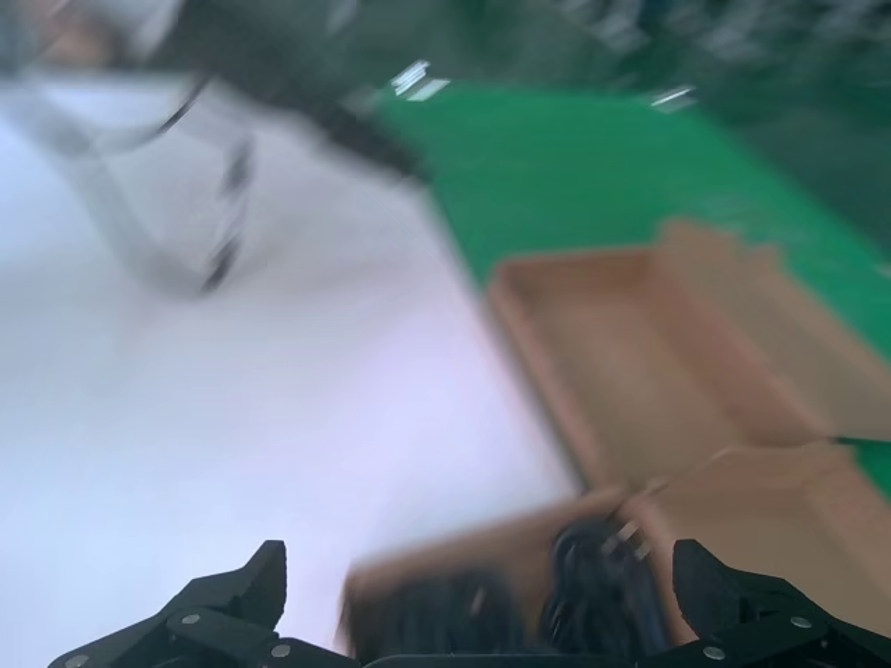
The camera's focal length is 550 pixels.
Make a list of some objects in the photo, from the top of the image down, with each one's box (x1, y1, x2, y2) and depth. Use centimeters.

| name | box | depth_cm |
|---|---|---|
| open cardboard box | [490, 221, 891, 490] | 50.7 |
| open cardboard box | [341, 444, 891, 651] | 39.1 |
| black cable bundle | [540, 520, 671, 664] | 30.9 |
| black cable bundle | [355, 571, 526, 664] | 30.3 |

